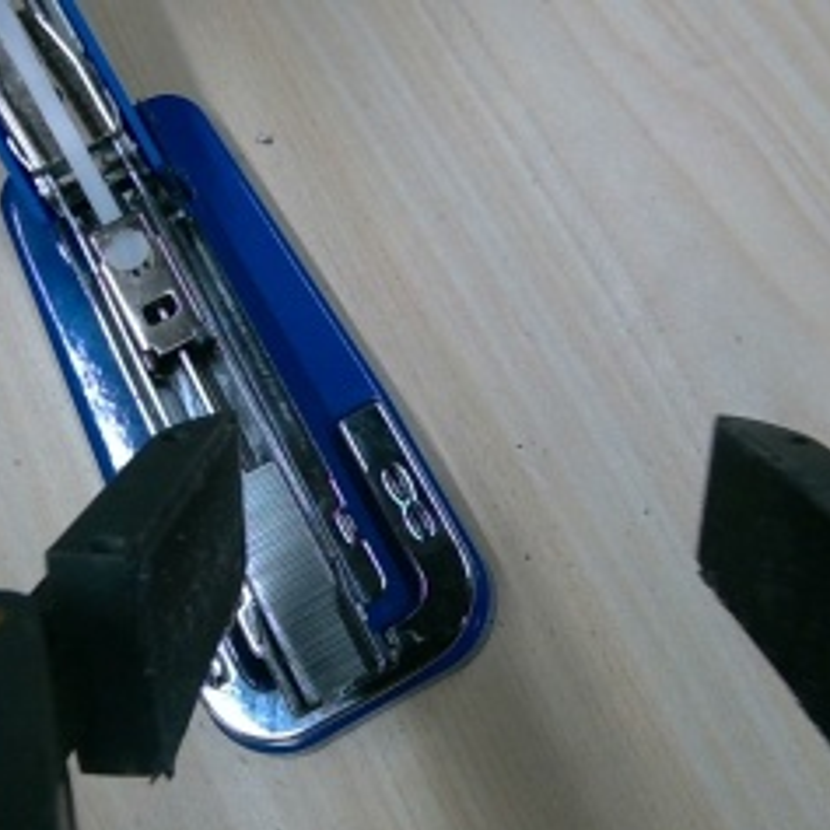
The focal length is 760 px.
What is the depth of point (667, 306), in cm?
15.9
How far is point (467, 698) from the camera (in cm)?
14.4
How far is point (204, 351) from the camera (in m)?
0.136
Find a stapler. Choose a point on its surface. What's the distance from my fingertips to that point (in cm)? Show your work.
Where the fingertips would meet: at (468, 464), depth: about 11.2 cm
Stapler: at (194, 327), depth: about 13.5 cm
Forward = object depth - fingertip depth = 13.5 - 11.2 = 2.3 cm
Right of the fingertips: about -4.7 cm
Down from the fingertips: about -2.3 cm
Distance = sqrt(forward^2 + right^2 + down^2) = sqrt(2.3^2 + (-4.7)^2 + (-2.3)^2) = 5.7 cm
